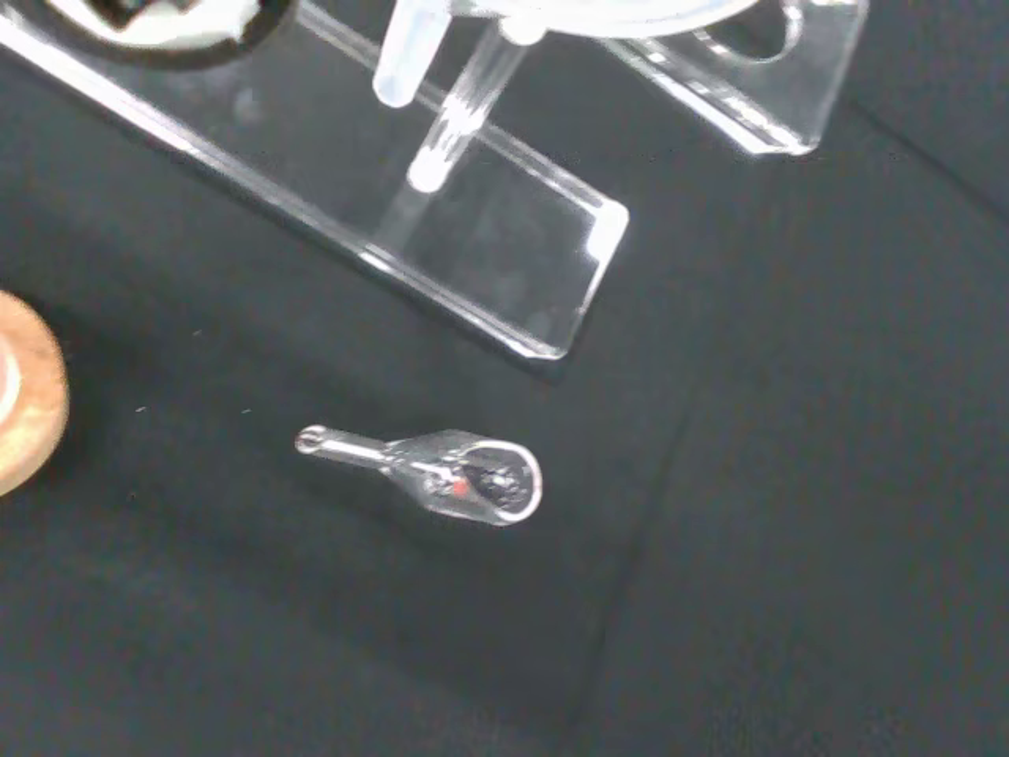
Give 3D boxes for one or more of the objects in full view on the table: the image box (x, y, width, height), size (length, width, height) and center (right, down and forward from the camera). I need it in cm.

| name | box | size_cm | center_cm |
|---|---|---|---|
| clear plastic scoop | [295, 426, 247, 101] | [10.7, 3.6, 2.3] | [-3.5, 4.0, 41.5] |

